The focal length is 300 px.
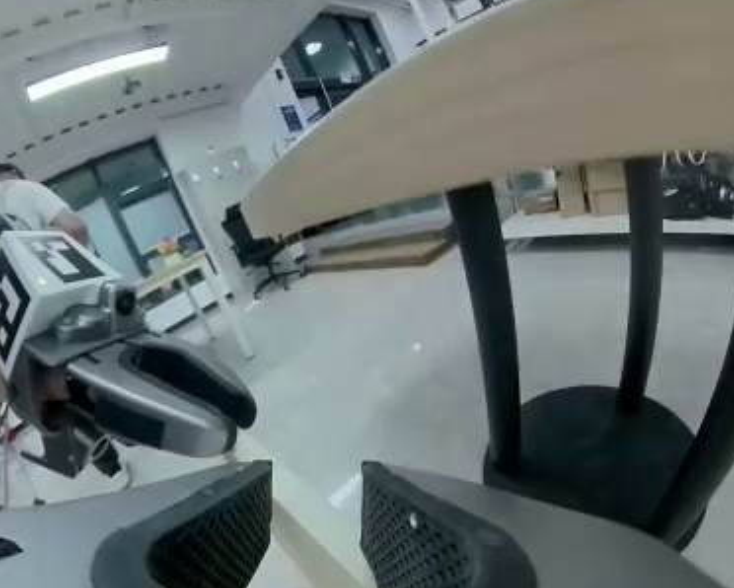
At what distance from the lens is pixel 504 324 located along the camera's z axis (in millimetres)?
524

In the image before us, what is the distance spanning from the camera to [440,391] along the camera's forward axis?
106.5 centimetres

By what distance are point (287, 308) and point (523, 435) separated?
7.193ft

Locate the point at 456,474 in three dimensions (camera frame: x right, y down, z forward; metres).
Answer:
(0.261, 0.485, 0.731)

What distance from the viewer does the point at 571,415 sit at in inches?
29.75

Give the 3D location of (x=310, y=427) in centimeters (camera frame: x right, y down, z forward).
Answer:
(-21.1, 52.6, 108.4)

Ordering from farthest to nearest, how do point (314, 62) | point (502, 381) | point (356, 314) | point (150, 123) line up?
1. point (314, 62)
2. point (150, 123)
3. point (356, 314)
4. point (502, 381)

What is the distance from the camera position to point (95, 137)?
2.607 meters

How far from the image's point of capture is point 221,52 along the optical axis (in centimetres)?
275.7

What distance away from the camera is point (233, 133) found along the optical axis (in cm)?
385.8

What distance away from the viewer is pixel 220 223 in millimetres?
3385

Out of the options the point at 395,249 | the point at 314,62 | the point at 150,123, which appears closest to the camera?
the point at 395,249

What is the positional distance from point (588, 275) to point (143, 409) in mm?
1880

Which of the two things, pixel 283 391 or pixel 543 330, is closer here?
pixel 543 330

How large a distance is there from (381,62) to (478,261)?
24.180 ft

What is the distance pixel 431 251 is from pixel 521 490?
1954 millimetres

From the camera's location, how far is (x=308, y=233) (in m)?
4.668

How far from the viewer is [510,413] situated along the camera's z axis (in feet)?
1.971

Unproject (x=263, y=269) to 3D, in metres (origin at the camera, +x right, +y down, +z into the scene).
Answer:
(-1.301, -0.329, 3.612)

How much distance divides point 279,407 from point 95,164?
4223mm

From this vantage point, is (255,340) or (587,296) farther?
(255,340)

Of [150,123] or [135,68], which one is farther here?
[150,123]

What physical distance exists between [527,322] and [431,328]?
45.4 centimetres
